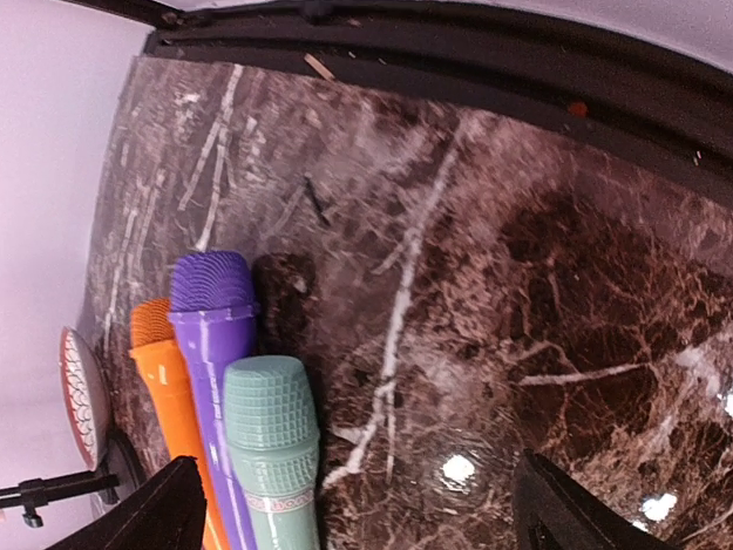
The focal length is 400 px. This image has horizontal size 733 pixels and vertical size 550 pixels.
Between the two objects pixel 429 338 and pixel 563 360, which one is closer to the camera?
pixel 563 360

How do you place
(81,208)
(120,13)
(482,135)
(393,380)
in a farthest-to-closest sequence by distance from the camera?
(81,208), (120,13), (393,380), (482,135)

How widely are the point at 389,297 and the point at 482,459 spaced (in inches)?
2.95

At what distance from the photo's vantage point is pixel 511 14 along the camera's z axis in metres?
0.14

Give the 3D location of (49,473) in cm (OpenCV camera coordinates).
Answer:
(-64.4, 40.4, 57.1)

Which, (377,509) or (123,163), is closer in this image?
(377,509)

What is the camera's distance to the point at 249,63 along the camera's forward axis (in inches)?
9.16

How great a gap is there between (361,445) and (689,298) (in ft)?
0.48

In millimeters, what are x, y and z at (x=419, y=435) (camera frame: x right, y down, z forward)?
(22, 66, 155)

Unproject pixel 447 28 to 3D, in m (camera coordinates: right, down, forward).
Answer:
(0.038, -0.114, 0.160)

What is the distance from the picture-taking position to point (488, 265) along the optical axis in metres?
0.14

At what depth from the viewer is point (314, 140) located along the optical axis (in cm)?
19.1

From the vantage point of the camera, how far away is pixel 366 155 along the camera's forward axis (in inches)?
6.77

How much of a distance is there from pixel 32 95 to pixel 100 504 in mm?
713

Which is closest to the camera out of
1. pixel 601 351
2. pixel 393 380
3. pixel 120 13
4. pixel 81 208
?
pixel 601 351

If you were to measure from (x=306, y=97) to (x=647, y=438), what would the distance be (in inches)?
8.37

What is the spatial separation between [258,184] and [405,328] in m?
0.12

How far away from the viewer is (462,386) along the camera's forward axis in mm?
144

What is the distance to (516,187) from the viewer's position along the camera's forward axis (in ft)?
0.43

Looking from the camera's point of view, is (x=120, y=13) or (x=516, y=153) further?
(x=120, y=13)

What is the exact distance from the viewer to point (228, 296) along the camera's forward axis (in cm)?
18.4

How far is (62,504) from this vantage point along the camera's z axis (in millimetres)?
621

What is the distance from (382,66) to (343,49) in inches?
1.38
